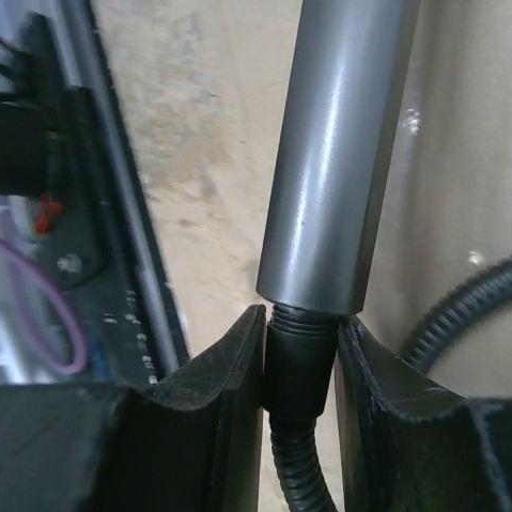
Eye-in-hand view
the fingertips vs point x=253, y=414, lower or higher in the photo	higher
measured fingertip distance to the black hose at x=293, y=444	1.7 in
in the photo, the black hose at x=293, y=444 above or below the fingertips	below
